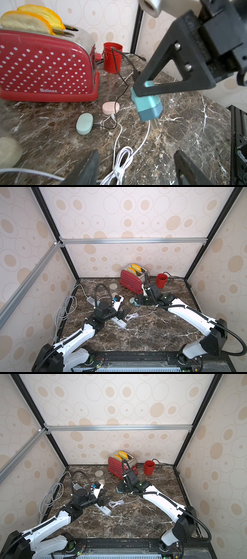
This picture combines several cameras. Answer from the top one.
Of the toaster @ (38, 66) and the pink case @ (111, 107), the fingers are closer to the pink case.
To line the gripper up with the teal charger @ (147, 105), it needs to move 1.4 centimeters to the right.
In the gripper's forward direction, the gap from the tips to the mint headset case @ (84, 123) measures 17.6 centimeters.
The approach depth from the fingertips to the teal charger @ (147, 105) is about 5.0 centimeters.
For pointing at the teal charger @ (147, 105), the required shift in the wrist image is up.
